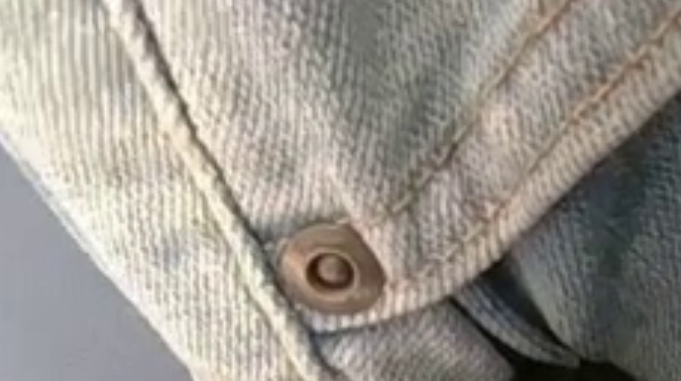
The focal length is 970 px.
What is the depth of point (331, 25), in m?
0.09
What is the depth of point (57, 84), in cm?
9.9
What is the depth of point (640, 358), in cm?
9.7
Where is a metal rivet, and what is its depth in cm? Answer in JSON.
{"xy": [334, 272], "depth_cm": 9.9}
